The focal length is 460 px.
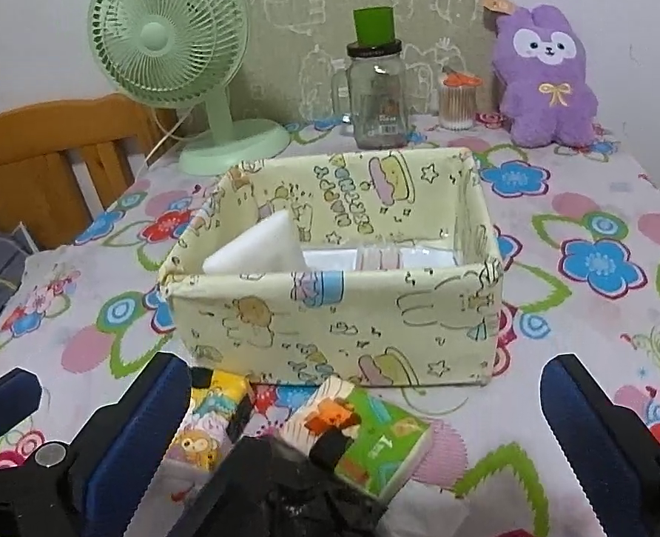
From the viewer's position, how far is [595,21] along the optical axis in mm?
537

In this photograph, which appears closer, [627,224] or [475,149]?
[627,224]

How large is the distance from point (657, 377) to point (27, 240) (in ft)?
3.878

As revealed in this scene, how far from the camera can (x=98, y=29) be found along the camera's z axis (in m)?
0.465

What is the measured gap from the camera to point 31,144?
0.815m

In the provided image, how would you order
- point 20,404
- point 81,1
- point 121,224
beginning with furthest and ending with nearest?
point 81,1 → point 121,224 → point 20,404

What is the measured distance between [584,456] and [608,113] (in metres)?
0.734

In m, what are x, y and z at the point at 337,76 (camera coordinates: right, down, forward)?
(0.009, -0.303, 0.679)

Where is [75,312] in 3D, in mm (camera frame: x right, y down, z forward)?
(-253, 48, 402)

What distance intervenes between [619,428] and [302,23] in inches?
27.63

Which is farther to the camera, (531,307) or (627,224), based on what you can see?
(627,224)

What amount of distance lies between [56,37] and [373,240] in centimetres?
76.8

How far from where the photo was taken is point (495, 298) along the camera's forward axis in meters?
0.229

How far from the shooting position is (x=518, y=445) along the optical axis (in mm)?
237

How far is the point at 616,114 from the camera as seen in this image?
0.619 metres

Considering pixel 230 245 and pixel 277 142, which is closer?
pixel 230 245

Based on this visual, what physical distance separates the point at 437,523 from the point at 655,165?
76.4 cm

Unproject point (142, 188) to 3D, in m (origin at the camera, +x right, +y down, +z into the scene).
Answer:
(-0.273, -0.111, 0.615)

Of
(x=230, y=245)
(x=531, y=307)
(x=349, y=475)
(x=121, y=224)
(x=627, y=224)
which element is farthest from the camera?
(x=121, y=224)

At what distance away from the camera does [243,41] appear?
488mm

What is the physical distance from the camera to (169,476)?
0.252 meters

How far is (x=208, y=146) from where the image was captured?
64.8cm
